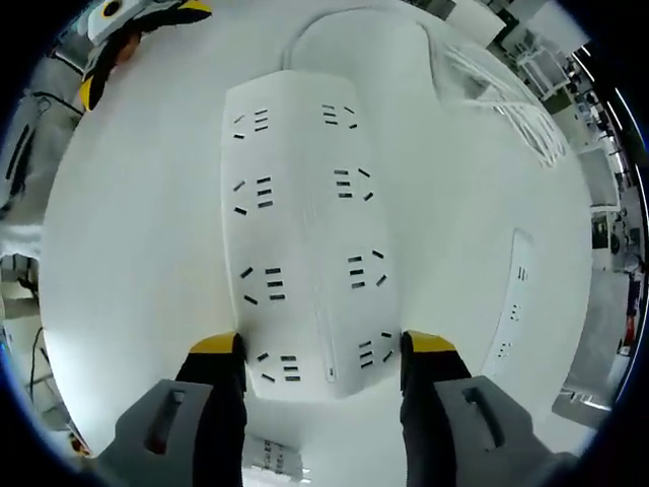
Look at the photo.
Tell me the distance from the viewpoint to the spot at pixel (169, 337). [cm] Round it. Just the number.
12
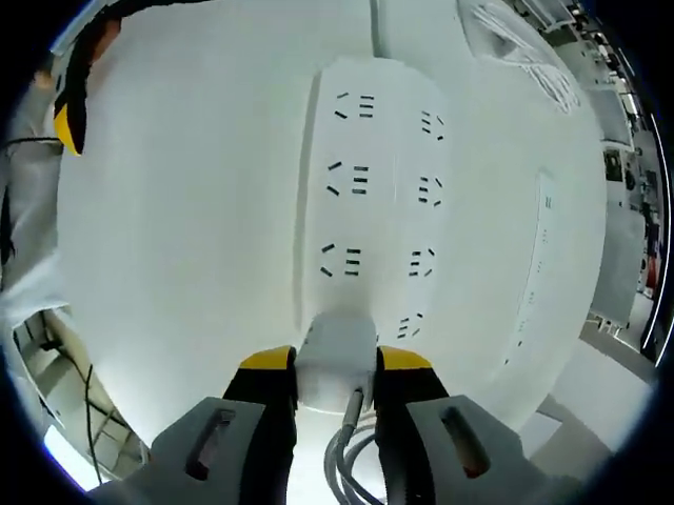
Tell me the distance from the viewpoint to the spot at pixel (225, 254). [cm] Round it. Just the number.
14
